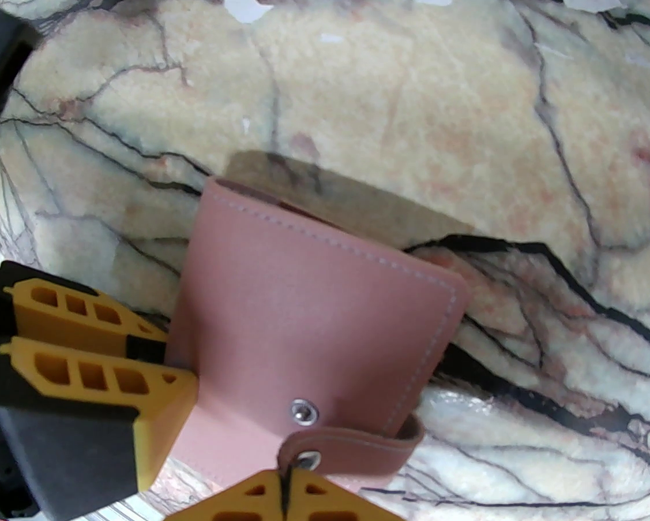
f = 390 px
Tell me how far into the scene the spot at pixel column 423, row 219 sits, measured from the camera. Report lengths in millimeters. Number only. 100
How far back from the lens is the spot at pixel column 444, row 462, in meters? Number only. 0.112
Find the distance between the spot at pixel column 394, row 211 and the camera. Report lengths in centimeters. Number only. 10.1
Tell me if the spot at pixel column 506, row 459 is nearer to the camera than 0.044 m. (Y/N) N
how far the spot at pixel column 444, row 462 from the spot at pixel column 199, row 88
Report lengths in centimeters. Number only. 14.5
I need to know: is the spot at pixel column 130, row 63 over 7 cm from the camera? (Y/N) Y
